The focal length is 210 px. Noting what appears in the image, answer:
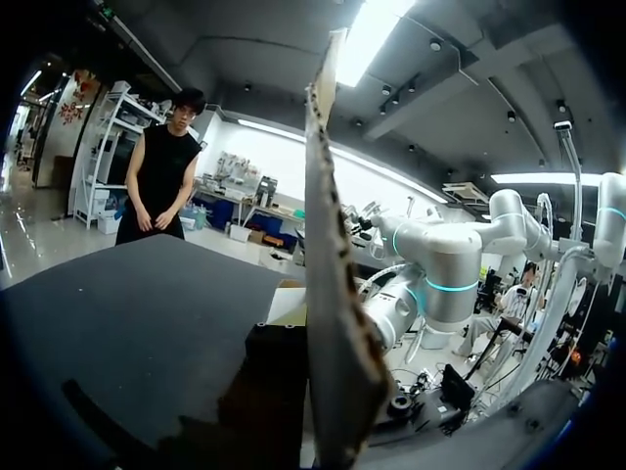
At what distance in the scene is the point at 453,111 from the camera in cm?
239.8

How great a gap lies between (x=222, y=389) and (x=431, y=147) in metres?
5.228

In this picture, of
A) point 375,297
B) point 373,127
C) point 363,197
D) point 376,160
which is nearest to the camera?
point 375,297

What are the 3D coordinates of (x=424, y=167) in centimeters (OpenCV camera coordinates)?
(286.7, -162.2, 471.2)

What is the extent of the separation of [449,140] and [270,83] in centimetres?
395.1

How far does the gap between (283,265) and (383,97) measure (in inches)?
127.35

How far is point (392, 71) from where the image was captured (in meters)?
2.190

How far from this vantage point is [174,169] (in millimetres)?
991

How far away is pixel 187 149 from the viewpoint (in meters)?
1.023

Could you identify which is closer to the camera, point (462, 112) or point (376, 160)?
point (462, 112)

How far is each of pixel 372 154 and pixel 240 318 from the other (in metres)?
4.853

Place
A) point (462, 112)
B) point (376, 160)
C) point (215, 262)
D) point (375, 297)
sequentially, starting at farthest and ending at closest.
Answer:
point (376, 160) > point (462, 112) > point (215, 262) > point (375, 297)

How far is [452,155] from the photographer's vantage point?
3835 millimetres

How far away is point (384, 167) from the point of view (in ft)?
15.414

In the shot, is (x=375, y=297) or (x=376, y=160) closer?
(x=375, y=297)

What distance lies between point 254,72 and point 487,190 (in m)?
5.940

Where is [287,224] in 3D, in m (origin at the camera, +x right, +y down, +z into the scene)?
(-0.614, -0.112, 4.562)

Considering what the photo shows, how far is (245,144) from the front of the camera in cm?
452.3

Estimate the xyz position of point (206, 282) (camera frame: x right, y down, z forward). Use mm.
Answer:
(-261, 128, 440)

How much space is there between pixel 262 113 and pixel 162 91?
95.40 inches

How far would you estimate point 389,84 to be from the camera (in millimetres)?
2536

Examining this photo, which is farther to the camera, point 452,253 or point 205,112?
point 205,112

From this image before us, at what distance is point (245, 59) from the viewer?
266.6cm
